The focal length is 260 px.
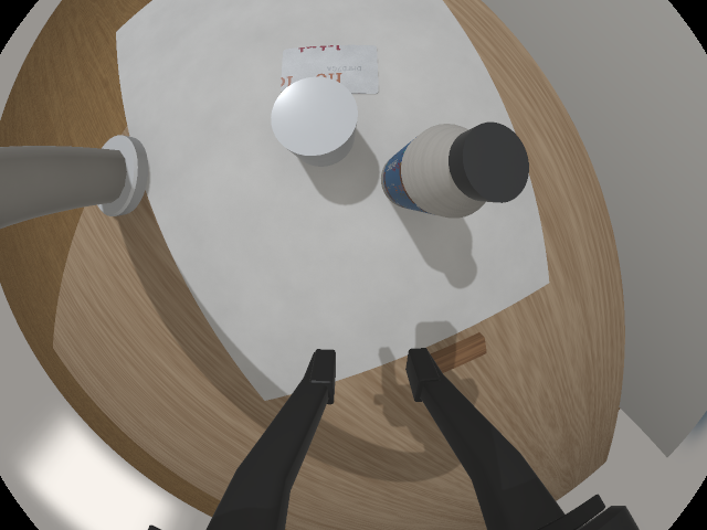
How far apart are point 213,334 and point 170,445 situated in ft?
1.114

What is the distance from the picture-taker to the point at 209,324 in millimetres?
241

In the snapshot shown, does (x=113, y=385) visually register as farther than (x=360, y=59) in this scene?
Yes

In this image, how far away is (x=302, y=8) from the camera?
0.517 feet

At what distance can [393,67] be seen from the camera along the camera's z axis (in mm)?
181

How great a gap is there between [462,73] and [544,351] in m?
0.350

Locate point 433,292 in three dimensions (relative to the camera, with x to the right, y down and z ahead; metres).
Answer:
(0.077, 0.026, 0.237)

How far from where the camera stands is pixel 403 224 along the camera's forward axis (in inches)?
8.65

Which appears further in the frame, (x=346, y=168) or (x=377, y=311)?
(x=377, y=311)

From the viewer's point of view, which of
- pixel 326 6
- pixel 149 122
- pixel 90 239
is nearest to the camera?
pixel 326 6

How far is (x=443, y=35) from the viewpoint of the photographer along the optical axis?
0.554ft

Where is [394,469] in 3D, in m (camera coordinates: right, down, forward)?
(0.068, 0.335, 0.322)

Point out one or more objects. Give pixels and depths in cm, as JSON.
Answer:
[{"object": "block", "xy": [460, 352], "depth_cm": 24.4}, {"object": "card", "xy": [333, 64], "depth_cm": 17.8}, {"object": "bottle", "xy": [472, 166], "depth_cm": 7.7}, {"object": "cylinder", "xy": [316, 120], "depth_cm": 14.1}]

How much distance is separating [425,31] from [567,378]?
1.692 ft

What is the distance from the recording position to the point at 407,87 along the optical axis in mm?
186

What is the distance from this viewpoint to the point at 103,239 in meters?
0.211

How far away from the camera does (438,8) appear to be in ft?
0.519

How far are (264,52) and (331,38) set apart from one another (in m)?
0.064
